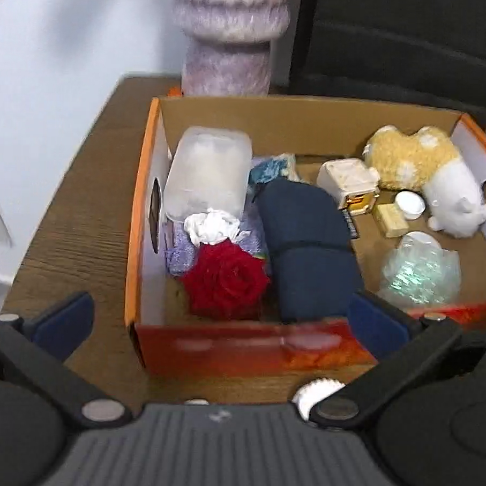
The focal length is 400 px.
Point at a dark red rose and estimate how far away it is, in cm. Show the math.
Pixel: (225, 285)
Opposite edges: (188, 270), (263, 291)
Size in pixels = sqrt((263 - 188)^2 + (291 - 270)^2) = 78 px
Real size ≈ 5.1 cm
Depth = focal length * real size / size in pixels = 400 * 5.1 / 78 = 26.2 cm
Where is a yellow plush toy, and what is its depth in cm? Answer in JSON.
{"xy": [407, 162], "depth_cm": 34.1}
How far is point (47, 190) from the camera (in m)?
0.738
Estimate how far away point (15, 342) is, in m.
0.079
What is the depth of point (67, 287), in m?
0.277
